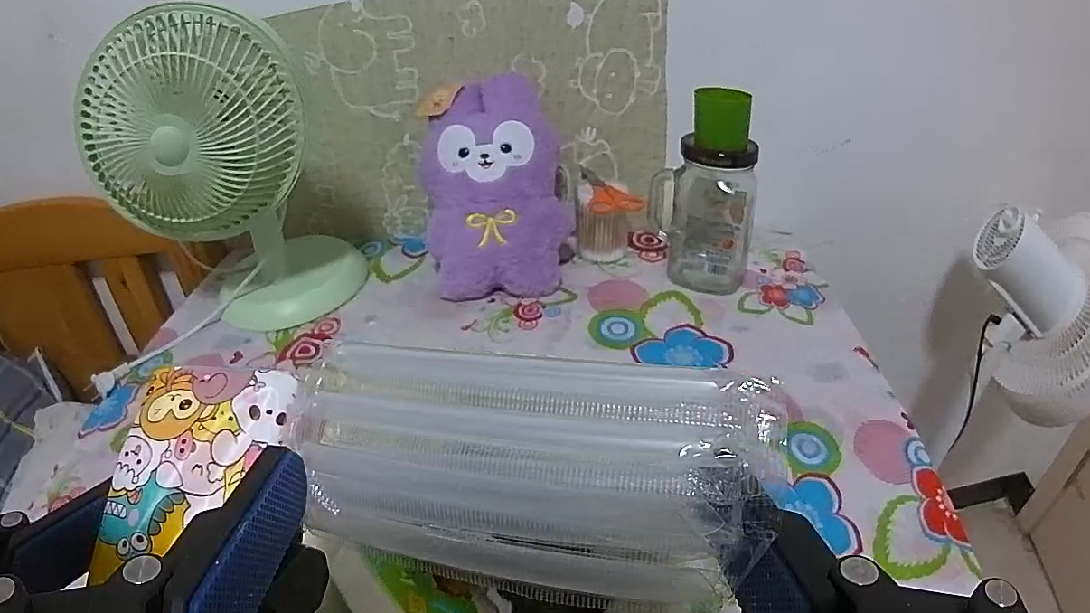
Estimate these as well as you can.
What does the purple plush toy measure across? Around 12.5 cm.
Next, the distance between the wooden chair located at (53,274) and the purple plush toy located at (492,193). Around 75.5 cm.
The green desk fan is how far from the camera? Around 37.1 cm.
